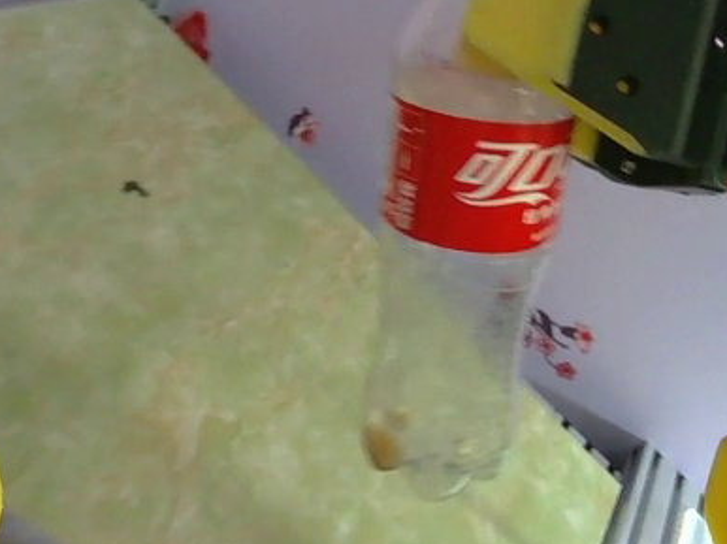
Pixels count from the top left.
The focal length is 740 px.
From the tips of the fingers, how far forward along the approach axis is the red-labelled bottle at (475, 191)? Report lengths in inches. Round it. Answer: Around 5 inches to go.
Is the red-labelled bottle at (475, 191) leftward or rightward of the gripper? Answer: Should be right.
